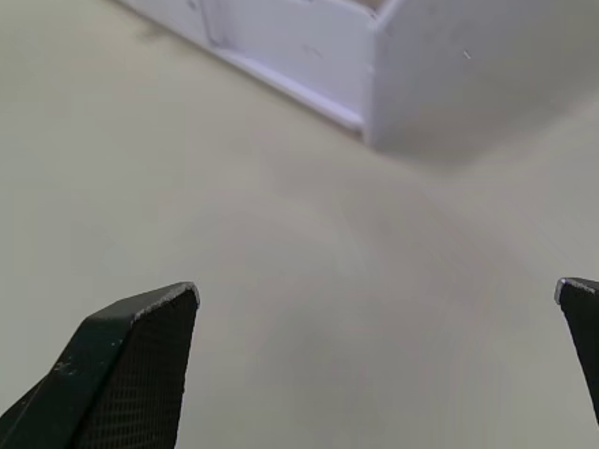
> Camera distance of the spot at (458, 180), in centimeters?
The spot at (458, 180) sits about 25.4 centimeters away.
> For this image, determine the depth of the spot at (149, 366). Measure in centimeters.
Estimated at 7.6 centimeters.
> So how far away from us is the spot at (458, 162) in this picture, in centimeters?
The camera is 26.1 centimeters from the spot at (458, 162).
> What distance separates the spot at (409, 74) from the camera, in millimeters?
About 258 millimeters from the camera.
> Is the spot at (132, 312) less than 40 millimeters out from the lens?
No.
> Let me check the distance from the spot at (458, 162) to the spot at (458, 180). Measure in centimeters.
Looks like 1.2 centimeters.
